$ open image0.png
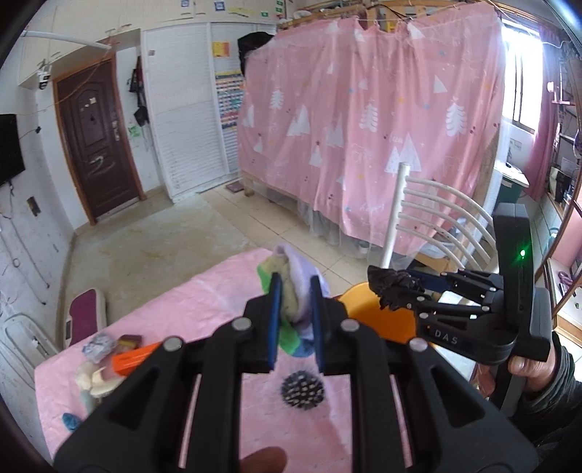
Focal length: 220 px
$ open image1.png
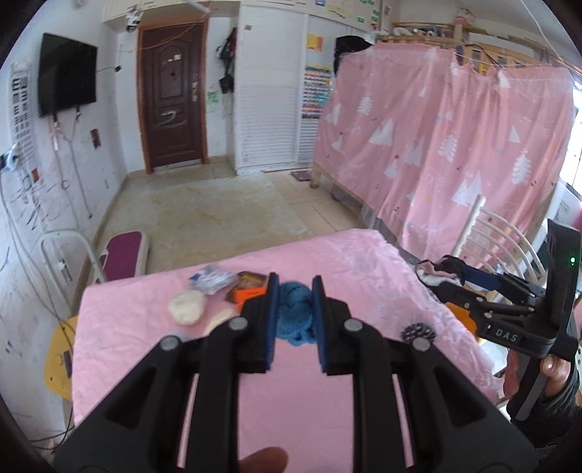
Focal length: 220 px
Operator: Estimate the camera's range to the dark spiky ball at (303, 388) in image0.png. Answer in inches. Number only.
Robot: 7.8
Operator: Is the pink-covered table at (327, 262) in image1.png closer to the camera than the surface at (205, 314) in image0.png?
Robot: no
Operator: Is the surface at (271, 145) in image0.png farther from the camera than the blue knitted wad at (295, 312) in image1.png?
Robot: yes
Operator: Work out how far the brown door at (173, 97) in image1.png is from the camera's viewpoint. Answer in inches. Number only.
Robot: 85.1
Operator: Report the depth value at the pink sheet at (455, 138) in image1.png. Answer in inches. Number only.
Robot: 39.2
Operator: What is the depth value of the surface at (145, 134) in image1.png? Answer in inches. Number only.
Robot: 86.5
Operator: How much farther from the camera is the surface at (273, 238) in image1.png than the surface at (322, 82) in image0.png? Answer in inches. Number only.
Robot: 17.6
